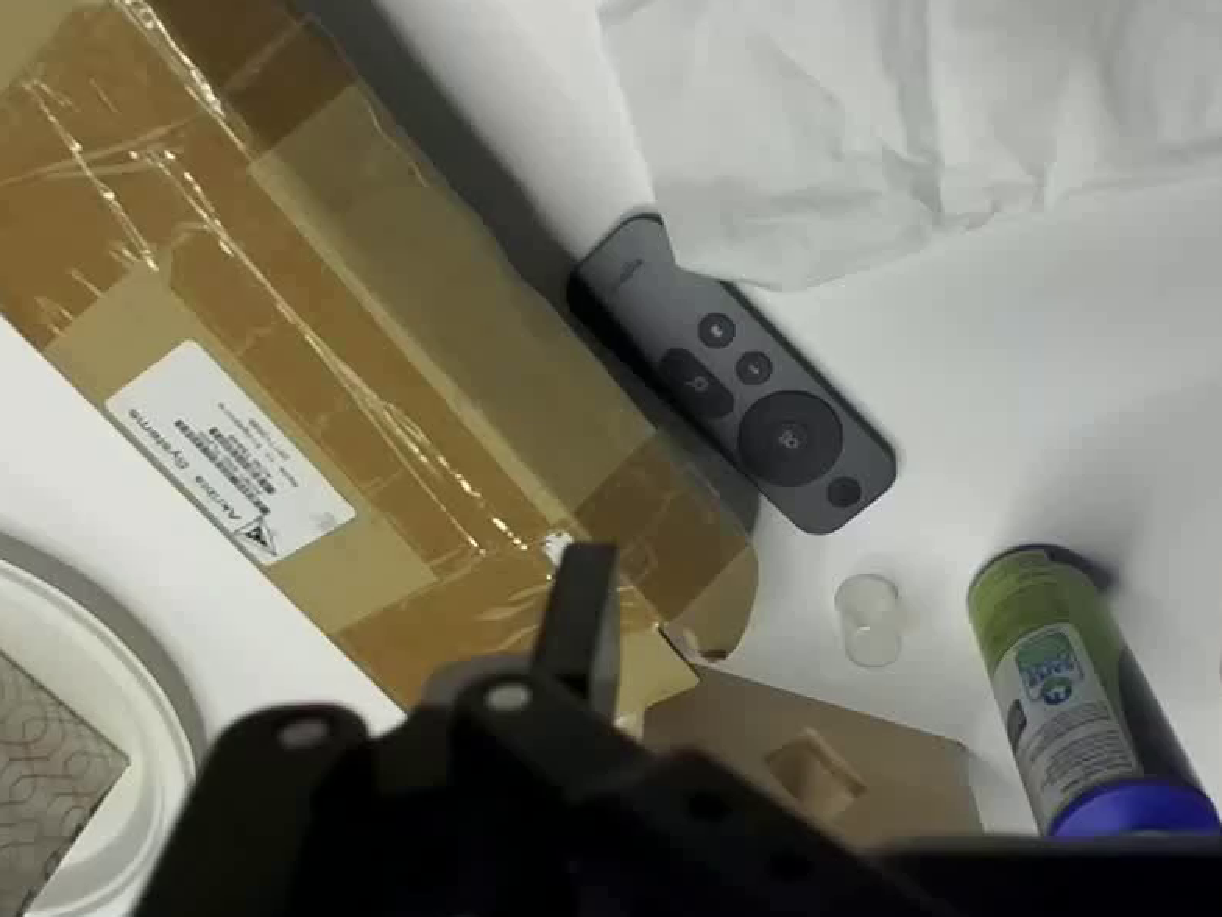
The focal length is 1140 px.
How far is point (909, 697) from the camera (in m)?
0.480
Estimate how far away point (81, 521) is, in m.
0.458
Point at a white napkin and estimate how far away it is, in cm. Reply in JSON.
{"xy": [968, 53], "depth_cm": 36.6}
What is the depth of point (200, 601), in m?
0.473
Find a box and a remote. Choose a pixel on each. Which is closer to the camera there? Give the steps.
Box: at (144, 158), depth ≈ 32.4 cm
Remote: at (727, 365), depth ≈ 41.3 cm
Comparison: 32.4 < 41.3
Closer: box
